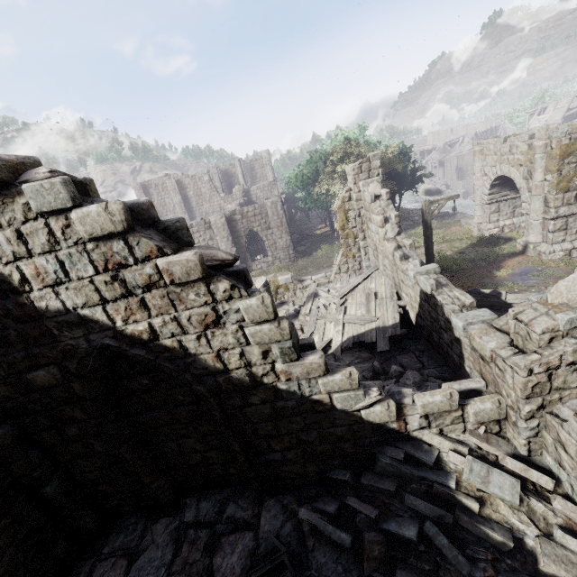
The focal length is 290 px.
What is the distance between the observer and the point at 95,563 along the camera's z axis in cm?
564

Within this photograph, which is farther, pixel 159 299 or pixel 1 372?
pixel 1 372

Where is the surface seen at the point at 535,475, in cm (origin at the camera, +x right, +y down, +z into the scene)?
(387, 293, 452)

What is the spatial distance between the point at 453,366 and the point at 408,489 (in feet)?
12.7

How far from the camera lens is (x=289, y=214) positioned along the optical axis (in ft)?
200

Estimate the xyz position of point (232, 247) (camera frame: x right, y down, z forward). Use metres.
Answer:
(-5.04, -3.67, 25.80)

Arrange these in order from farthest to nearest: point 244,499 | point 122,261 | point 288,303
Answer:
point 288,303
point 244,499
point 122,261

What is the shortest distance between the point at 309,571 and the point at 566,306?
5772 mm

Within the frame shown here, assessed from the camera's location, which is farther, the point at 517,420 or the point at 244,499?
the point at 244,499

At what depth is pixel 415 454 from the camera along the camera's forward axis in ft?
16.6

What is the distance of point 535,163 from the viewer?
14.1 m

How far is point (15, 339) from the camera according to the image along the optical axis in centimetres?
439

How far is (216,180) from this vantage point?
50.2 m

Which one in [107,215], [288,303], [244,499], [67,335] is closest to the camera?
[107,215]

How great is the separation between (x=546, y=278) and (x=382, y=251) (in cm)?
792

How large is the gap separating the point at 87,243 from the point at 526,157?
64.2 ft

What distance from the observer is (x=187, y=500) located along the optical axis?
20.4ft

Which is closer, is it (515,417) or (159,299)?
(159,299)

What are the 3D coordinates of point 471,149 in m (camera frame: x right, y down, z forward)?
(44.77, -34.16, 70.75)

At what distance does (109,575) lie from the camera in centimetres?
538

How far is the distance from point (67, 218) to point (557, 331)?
707cm

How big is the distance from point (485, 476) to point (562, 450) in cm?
116

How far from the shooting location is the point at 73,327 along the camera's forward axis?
4.35 m
